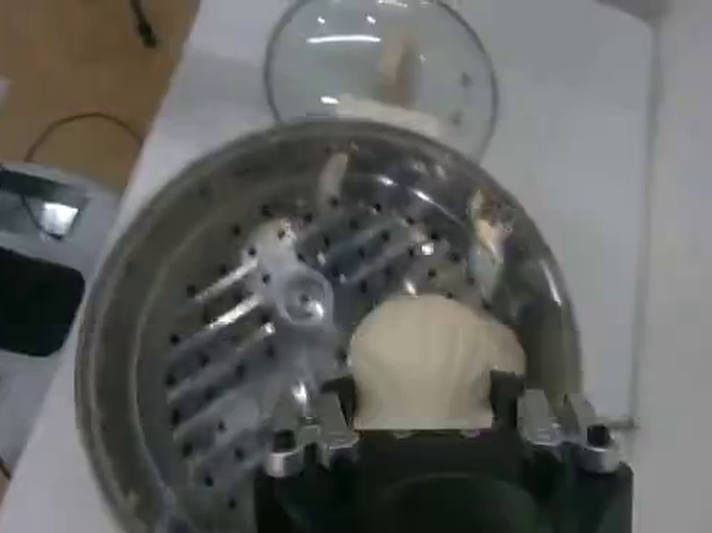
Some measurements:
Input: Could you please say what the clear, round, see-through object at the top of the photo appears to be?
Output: It appears to be a glass lid.
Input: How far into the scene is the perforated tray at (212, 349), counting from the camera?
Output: 13.4 inches
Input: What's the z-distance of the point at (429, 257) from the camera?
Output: 14.6 inches
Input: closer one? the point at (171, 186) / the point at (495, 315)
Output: The point at (171, 186)
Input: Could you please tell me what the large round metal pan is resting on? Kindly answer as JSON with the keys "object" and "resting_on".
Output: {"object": "large round metal pan", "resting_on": "white table"}
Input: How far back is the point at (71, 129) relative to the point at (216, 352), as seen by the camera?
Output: 38.8 inches
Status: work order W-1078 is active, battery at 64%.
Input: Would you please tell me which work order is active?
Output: W-1078
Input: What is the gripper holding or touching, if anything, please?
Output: A pale, rounded bun
